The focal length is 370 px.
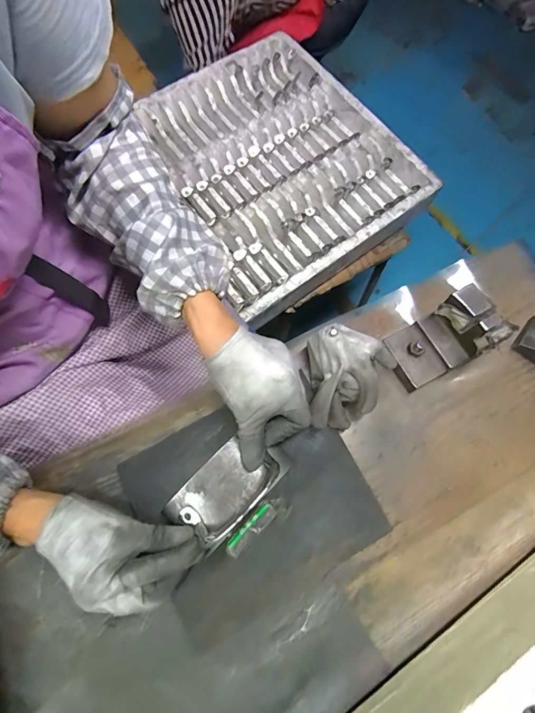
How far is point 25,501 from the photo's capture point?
0.307 meters

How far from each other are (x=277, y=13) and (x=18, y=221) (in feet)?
3.256

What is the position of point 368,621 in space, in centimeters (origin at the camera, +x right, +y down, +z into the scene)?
(9.2, 24.2, 34.2)

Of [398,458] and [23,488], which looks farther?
[398,458]

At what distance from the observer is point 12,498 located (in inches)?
12.05

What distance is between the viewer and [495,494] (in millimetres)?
382

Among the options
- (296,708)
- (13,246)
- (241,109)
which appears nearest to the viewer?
(13,246)

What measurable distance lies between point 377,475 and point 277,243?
1.707ft

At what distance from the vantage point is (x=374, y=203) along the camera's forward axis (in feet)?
2.606

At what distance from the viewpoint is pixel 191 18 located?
817 millimetres

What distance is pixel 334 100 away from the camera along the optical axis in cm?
83.9

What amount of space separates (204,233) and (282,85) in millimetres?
727

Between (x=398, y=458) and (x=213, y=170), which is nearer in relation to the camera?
(x=398, y=458)

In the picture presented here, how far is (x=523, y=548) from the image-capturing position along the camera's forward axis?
359mm

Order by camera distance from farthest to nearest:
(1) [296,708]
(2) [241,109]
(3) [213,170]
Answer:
(2) [241,109]
(3) [213,170]
(1) [296,708]

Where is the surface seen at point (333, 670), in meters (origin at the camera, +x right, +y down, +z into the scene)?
(0.057, 0.272, 0.325)

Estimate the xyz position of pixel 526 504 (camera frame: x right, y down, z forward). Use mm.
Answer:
(264, 150, 381)

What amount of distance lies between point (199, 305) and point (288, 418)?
0.427ft

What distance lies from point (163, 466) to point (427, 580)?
10.75 inches

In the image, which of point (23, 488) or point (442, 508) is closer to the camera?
point (23, 488)

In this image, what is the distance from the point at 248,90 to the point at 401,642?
103.2 cm

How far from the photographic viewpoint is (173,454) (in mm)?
373

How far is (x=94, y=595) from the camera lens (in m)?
0.277
